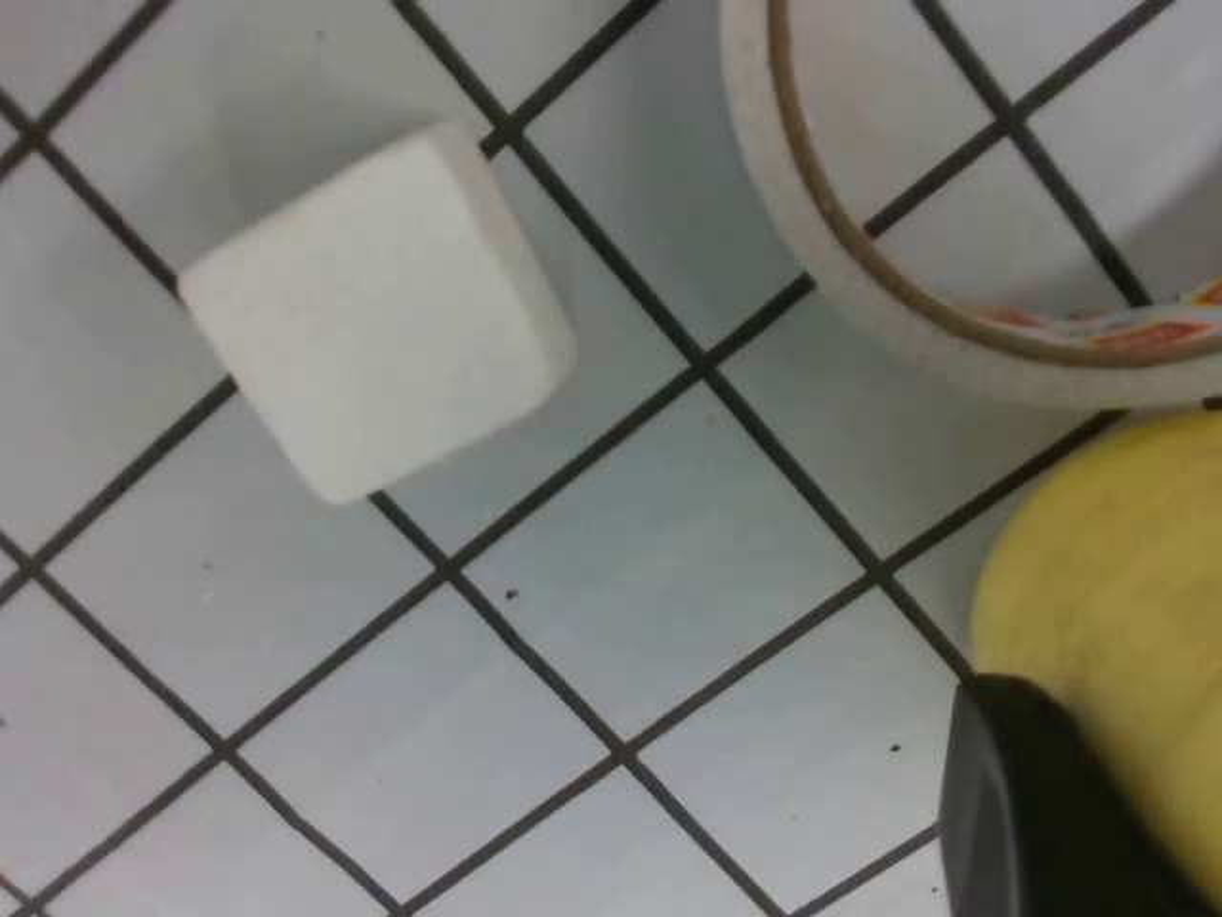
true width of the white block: 3.7 cm
